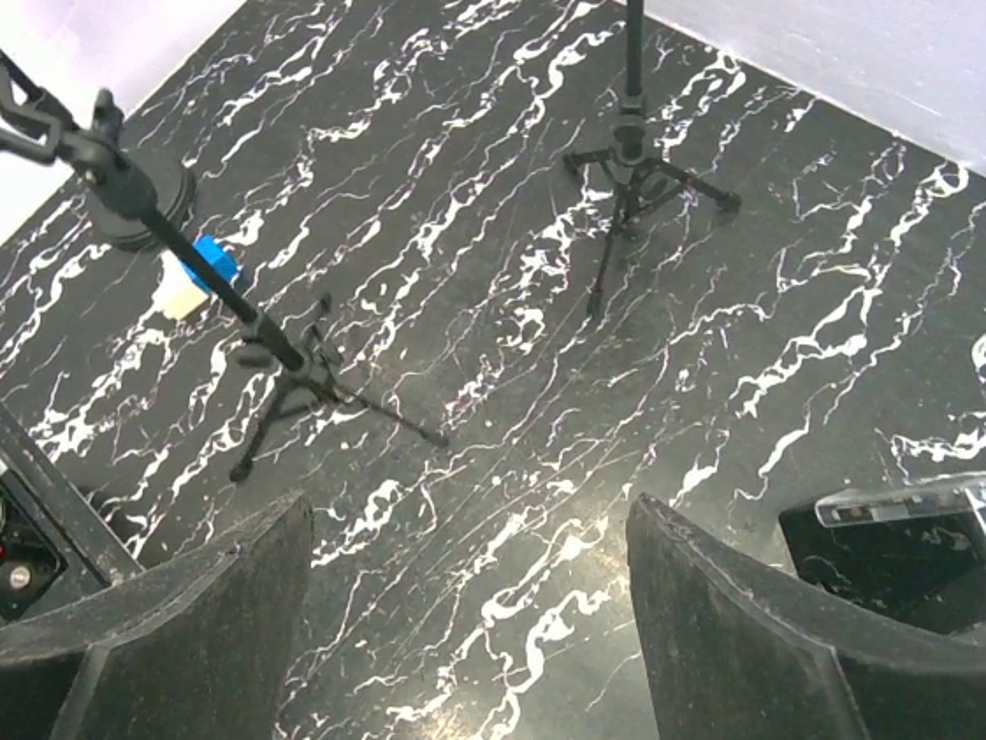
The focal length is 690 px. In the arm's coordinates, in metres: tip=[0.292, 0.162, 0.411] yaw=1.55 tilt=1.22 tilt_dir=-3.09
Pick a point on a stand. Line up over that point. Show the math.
Stand: at (635, 178)
Spot straight below the gripper: (573, 625)
Error right in the image ≈ 0.065 m
Error up in the image ≈ 0.315 m
Image right, in the arm's axes = (cos(yaw), sin(yaw)) = (cos(1.55), sin(1.55)) = (0.021, 1.000)
Image up, in the arm's axes = (-sin(yaw), cos(yaw)) = (-1.000, 0.021)
Move = error right × image right + error up × image up = 0.065 × (0.021, 1.000) + 0.315 × (-1.000, 0.021) = (-0.314, 0.072) m
Target = tip + move = (0.292, 0.162) + (-0.314, 0.072) = (-0.022, 0.234) m
Length of the move = √((-0.314)² + 0.072²) = 0.322 m
Lined up before the move (within 0.02 m)? 0.322 ≥ 0.02, so no
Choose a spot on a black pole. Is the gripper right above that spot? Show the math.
Black pole: at (631, 43)
Spot straight below the gripper: (573, 625)
Error right in the image ≈ 0.062 m
Error up in the image ≈ 0.322 m
Image right, in the arm's axes = (cos(yaw), sin(yaw)) = (cos(1.55), sin(1.55)) = (0.021, 1.000)
Image up, in the arm's axes = (-sin(yaw), cos(yaw)) = (-1.000, 0.021)
Move = error right × image right + error up × image up = 0.062 × (0.021, 1.000) + 0.322 × (-1.000, 0.021) = (-0.321, 0.069) m
Target = tip + move = (0.292, 0.162) + (-0.321, 0.069) = (-0.029, 0.231) m
Length of the move = √((-0.321)² + 0.069²) = 0.328 m
Lined up (within 0.02 m)? 0.328 ≥ 0.02, so no
